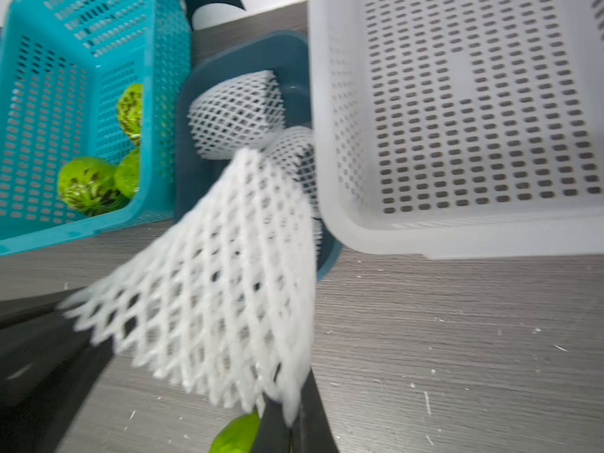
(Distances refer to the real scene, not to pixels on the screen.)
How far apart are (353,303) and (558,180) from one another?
0.199 metres

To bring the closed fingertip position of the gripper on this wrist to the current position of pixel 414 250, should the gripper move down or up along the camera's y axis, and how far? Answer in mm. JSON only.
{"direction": "up", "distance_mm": 39}

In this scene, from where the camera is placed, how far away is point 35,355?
85 millimetres

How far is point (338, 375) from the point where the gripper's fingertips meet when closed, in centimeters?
17.2

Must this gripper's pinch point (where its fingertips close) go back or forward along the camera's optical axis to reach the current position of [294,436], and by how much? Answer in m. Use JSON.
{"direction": "back", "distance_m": 0.032}

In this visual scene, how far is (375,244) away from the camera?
155mm

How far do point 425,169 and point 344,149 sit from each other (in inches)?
3.85

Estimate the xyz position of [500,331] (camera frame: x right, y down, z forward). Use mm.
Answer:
(164, 81, 213)

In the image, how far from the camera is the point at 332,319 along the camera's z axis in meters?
0.254

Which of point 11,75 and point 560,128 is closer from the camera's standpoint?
point 560,128

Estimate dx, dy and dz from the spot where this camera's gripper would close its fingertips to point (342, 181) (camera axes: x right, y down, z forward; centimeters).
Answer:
(3.0, -8.1, 8.9)

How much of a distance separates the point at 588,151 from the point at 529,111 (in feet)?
0.176

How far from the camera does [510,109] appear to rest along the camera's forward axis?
0.237 m

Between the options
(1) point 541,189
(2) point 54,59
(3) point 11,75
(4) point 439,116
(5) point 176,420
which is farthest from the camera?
(2) point 54,59

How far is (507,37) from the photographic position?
0.828 ft

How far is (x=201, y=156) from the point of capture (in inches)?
11.29

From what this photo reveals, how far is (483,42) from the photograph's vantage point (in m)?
0.256

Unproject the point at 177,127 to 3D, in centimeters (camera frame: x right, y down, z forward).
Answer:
(-13.0, -9.6, 26.2)

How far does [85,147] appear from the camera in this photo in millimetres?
392

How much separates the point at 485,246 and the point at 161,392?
1.151ft

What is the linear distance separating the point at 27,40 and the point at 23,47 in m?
0.015

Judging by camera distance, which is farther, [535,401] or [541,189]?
[541,189]

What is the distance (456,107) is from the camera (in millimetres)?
250

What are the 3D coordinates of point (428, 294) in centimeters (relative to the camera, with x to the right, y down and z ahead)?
(11.5, 5.8, 23.4)

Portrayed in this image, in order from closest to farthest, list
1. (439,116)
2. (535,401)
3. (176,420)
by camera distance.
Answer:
1. (535,401)
2. (439,116)
3. (176,420)

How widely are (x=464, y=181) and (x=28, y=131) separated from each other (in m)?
0.536

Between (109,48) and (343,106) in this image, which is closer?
(343,106)
